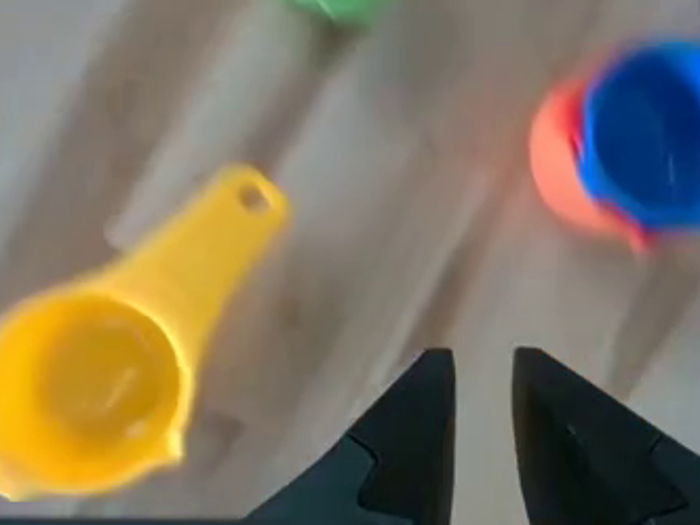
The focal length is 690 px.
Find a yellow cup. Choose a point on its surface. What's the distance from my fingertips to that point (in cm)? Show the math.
Where the fingertips would meet: at (491, 383), depth ≈ 11.0 cm
Yellow cup: at (85, 391), depth ≈ 27.3 cm
Forward = object depth - fingertip depth = 27.3 - 11.0 = 16.3 cm
Right of the fingertips ≈ -14.8 cm
Down from the fingertips ≈ 3.2 cm
Total distance = √(forward² + right² + down²) = √(16.3² + (-14.8)² + 3.2²) = 22.2 cm
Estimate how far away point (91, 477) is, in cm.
24.3
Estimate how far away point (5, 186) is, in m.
0.269
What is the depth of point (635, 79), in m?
0.288
